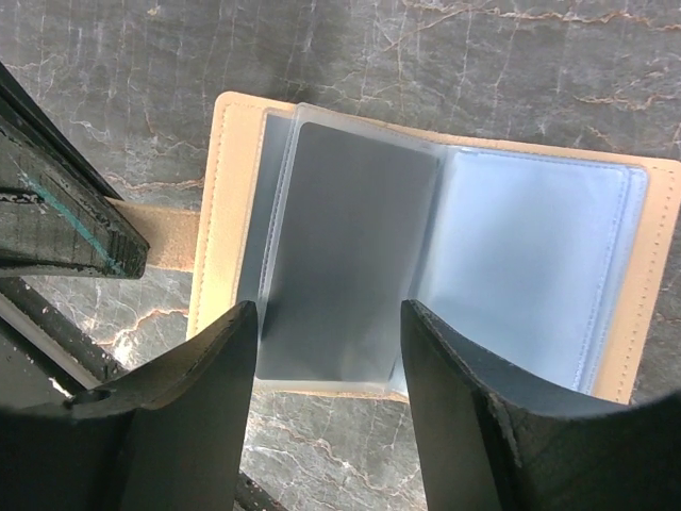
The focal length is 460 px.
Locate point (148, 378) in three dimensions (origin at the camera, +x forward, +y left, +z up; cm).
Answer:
(8.3, 3.5, -2.3)

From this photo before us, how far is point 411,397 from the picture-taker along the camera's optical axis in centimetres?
12.9

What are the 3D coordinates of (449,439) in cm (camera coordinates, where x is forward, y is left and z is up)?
(8.9, -2.1, -3.6)

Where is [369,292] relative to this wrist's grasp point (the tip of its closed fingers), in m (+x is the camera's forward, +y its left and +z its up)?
(0.014, -0.014, 0.005)

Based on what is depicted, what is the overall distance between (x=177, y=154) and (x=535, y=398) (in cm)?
18.8

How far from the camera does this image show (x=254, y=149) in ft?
0.492

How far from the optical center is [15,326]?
26.2 cm

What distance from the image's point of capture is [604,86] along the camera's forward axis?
153 mm

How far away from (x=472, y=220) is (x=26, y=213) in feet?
0.448

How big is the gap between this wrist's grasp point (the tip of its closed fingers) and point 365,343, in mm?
26

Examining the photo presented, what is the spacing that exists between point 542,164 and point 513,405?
4.38 inches

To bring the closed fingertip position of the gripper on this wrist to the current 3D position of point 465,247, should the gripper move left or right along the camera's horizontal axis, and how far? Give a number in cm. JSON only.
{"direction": "right", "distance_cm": 4.7}

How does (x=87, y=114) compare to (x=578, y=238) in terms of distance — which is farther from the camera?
(x=87, y=114)

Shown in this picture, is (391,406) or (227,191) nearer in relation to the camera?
(227,191)

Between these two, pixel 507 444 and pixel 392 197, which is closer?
pixel 507 444

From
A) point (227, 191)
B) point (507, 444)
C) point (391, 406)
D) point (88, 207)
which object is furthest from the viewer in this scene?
point (391, 406)

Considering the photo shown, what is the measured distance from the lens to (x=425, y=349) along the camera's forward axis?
0.111 metres

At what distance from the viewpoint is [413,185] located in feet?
0.528

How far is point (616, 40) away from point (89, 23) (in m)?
0.229

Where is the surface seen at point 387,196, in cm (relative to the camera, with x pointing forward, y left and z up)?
(15.8, -1.6, 2.0)

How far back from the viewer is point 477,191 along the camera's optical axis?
0.158 meters

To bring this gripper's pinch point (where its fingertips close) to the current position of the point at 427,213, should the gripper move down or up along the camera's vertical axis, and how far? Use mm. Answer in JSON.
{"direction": "up", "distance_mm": 33}

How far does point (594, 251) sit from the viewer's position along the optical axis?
0.493ft

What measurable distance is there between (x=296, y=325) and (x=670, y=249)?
4.94 inches

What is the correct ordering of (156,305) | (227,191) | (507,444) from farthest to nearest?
(156,305) → (227,191) → (507,444)

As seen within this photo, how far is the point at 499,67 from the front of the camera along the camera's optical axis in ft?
0.535

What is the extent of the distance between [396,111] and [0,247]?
5.40 inches
